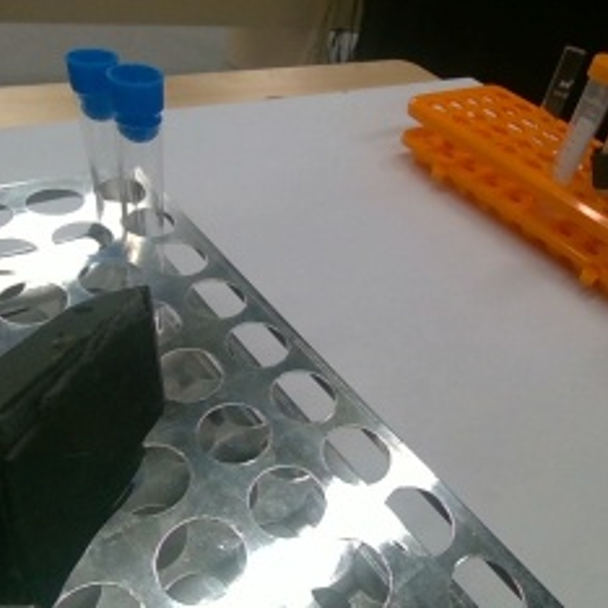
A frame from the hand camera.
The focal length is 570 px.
Operator: Which way should someone move the blue cap at 133,79 so it appears centred left-to-right in the photo, with the camera unchanged?
Robot: Right.
Operator: Is the blue cap at 133,79 too wide to be grasped by fingers that can open only to 3 cm?
Robot: Nope.
